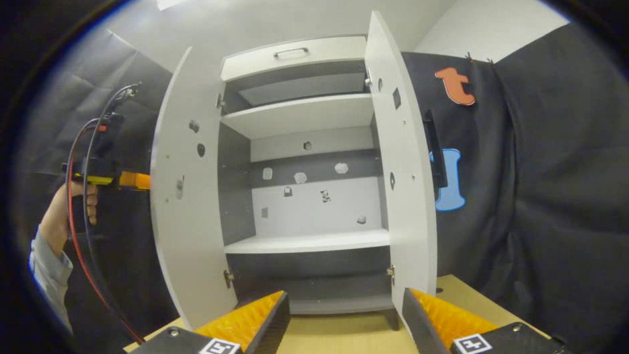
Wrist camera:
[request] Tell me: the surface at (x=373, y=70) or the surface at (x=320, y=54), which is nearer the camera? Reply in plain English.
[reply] It's the surface at (x=373, y=70).
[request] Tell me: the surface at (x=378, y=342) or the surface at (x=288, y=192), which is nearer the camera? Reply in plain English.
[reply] It's the surface at (x=378, y=342).
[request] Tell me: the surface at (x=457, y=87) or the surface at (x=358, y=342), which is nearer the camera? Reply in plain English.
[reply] It's the surface at (x=358, y=342).
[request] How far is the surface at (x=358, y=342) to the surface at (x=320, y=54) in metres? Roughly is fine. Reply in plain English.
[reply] I'd say 0.96 m.
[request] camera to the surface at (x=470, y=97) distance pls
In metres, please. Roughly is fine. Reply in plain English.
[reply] Roughly 0.77 m from the viewpoint.
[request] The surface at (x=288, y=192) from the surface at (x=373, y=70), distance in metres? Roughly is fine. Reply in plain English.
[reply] Around 0.58 m.
